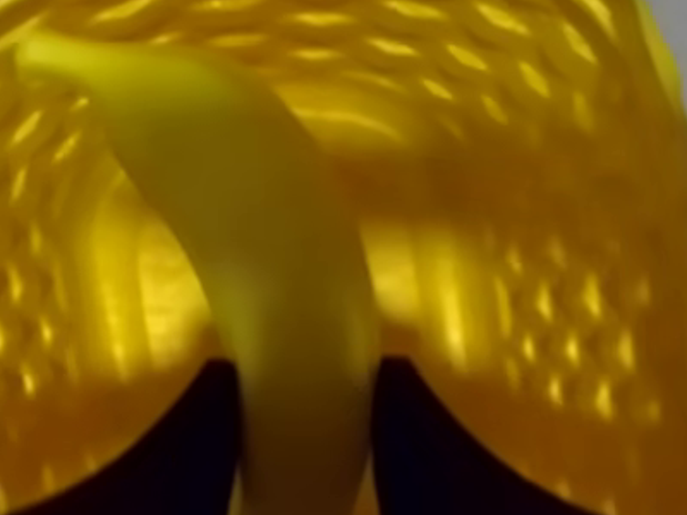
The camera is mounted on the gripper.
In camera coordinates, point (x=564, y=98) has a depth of 16.1 cm.
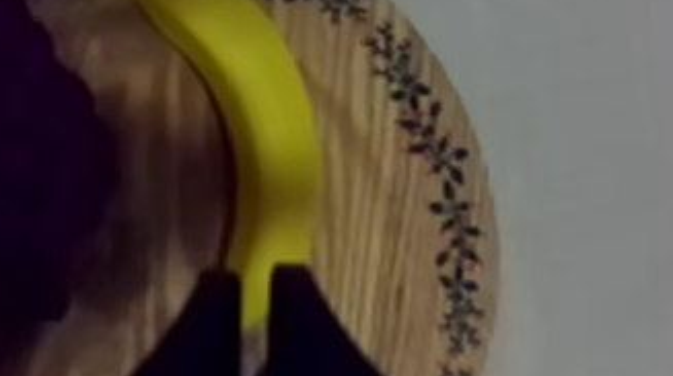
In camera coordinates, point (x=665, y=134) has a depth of 41.9 cm.
